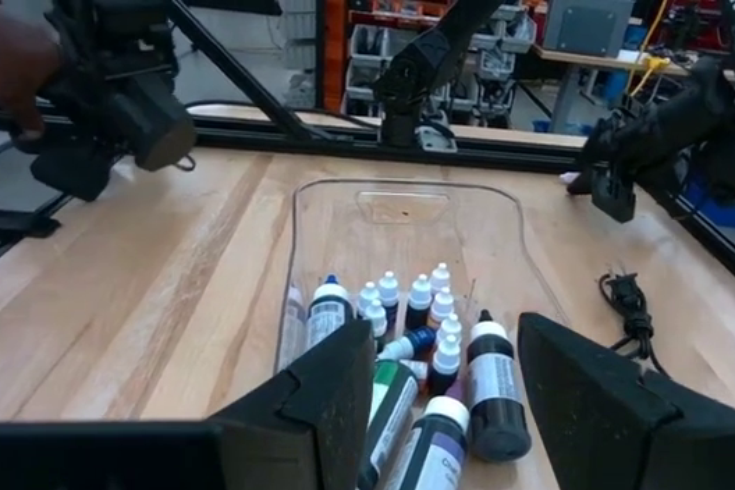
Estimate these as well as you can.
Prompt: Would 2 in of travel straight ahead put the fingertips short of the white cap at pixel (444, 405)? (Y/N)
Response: Y

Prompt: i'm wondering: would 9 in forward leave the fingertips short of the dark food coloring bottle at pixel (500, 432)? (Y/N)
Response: N

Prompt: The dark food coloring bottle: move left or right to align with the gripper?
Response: left

